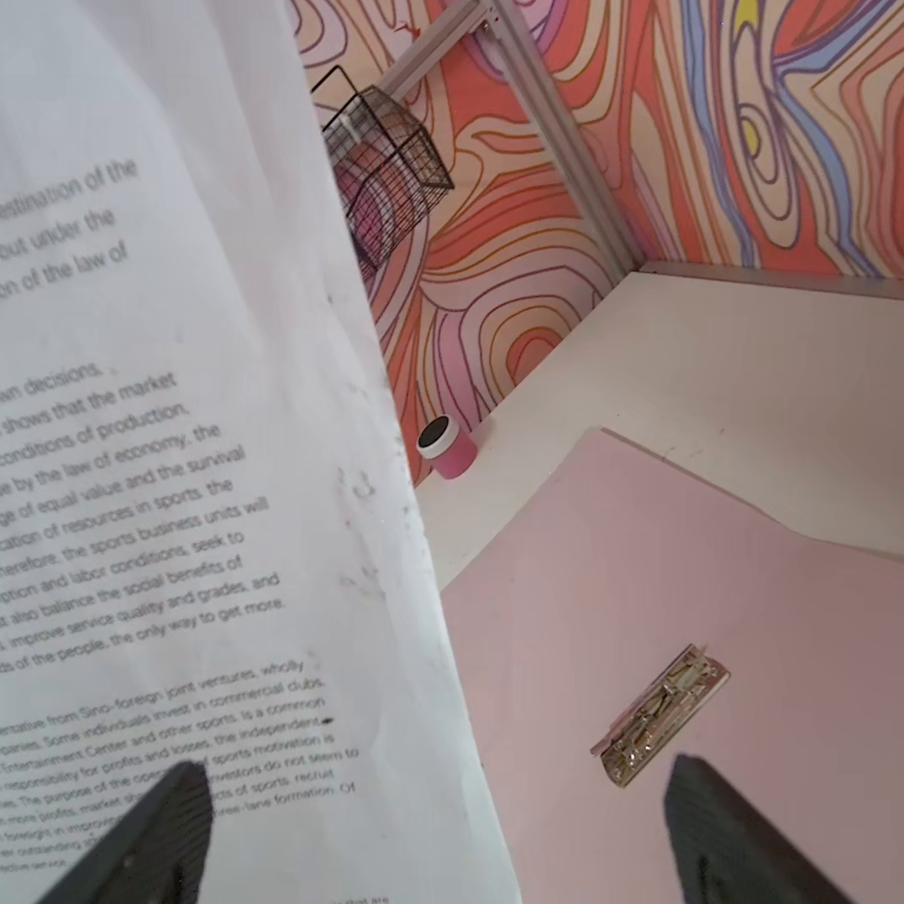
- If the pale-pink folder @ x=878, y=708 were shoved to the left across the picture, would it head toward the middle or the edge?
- the middle
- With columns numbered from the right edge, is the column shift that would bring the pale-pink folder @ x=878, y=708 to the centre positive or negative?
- positive
